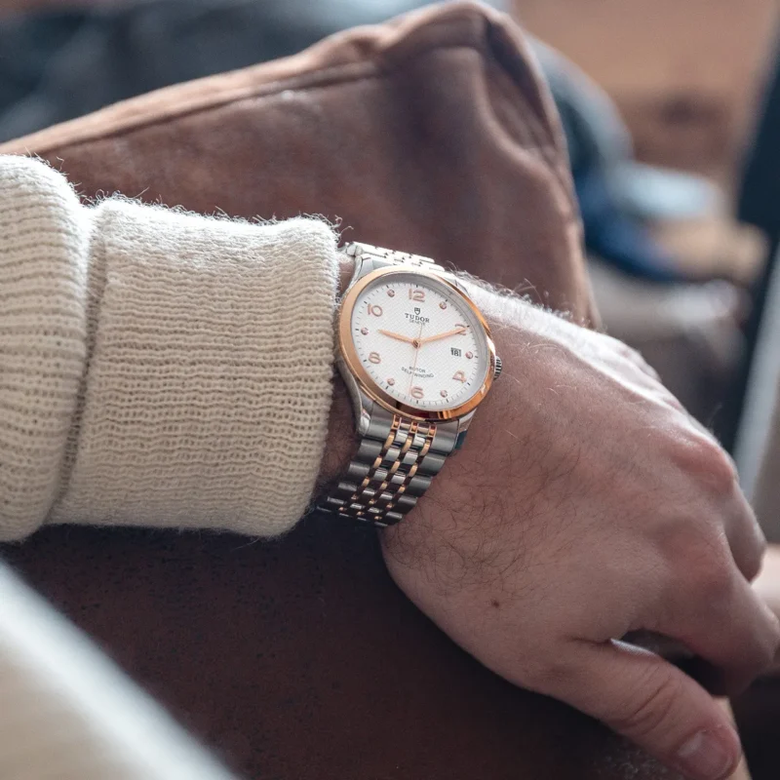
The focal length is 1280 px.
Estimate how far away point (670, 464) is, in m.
0.32
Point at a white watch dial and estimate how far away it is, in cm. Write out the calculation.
Position in the image: (419, 341)
Edge pixels: (366, 288), (473, 395)
Size in pixels = sqrt((473 - 366)**2 + (395 - 288)**2) = 151 px
True size ~ 3.6 cm
Distance from the camera = focal length * true size / size in pixels = 1280 * 3.6 / 151 = 30.5 cm
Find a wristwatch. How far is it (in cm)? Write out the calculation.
Position in the image: (406, 377)
Edge pixels: (390, 524), (419, 256)
Size in pixels = sqrt((419 - 390)**2 + (524 - 256)**2) = 270 px
True size ~ 6.3 cm
Distance from the camera = focal length * true size / size in pixels = 1280 * 6.3 / 270 = 29.9 cm
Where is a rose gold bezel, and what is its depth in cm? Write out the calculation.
Position in the image: (365, 375)
Edge pixels: (345, 295), (476, 407)
Size in pixels = sqrt((476 - 345)**2 + (407 - 295)**2) = 172 px
True size ~ 3.9 cm
Distance from the camera = focal length * true size / size in pixels = 1280 * 3.9 / 172 = 29.0 cm
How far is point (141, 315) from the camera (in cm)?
27.8
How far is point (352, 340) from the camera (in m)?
0.29
